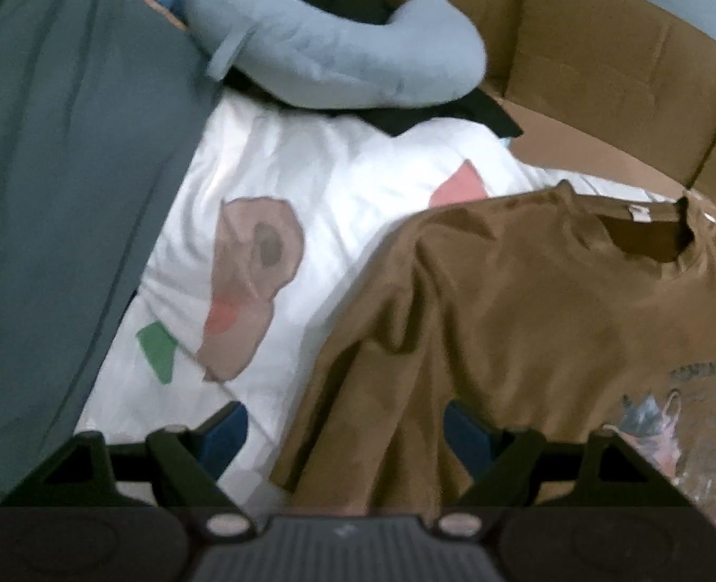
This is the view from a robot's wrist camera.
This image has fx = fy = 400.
Q: Find the depth of pixel column 425, row 312. I need it in cm.
A: 26.3 cm.
Q: Say which is nearer to the lens: pixel column 588, row 76 or pixel column 236, row 0.
A: Pixel column 236, row 0.
Q: Estimate the real-world distance between pixel column 236, row 0 and pixel column 441, row 471. I need it in cm.
A: 38.2 cm.
Q: Taking depth into account, what's the distance between pixel column 588, row 76 and pixel column 363, row 359? I need it in cm.
A: 43.0 cm.
Q: Please report the distance between the lens and pixel column 441, row 471. I need it in cm.
A: 24.1 cm.
Q: I need to know which is nearer the camera, pixel column 134, row 300 or pixel column 143, row 198.
A: Pixel column 143, row 198.
Q: 40 cm — is pixel column 363, row 359 closer than that to the camera?
A: Yes.
Q: distance from pixel column 134, row 300 to pixel column 143, row 198? I need it in cm.
A: 10.1 cm.
